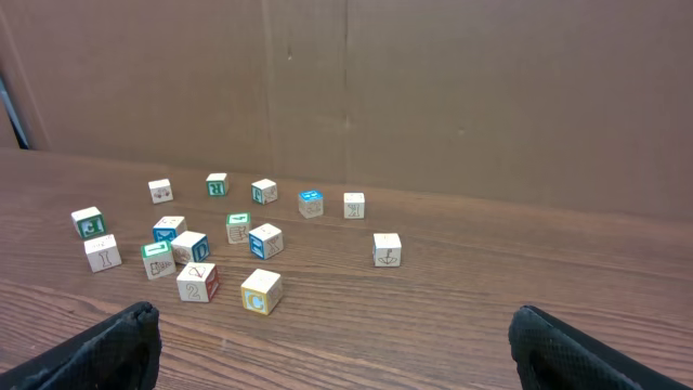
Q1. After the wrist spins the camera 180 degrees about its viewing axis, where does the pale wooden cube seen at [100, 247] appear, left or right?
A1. right

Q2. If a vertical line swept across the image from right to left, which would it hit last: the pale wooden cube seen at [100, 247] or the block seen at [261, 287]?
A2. the pale wooden cube

